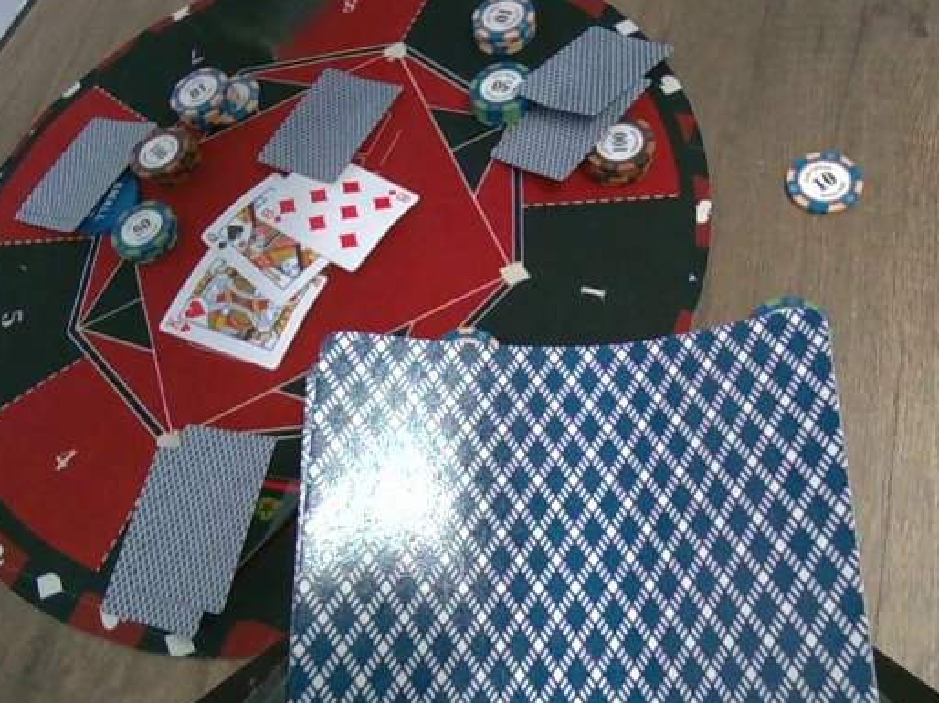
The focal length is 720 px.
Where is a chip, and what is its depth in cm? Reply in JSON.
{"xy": [822, 183], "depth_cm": 38.7}
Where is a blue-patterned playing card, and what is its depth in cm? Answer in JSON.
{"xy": [580, 612], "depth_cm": 7.3}
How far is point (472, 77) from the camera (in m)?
0.46
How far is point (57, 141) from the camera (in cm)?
48.9
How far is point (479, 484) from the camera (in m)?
0.08
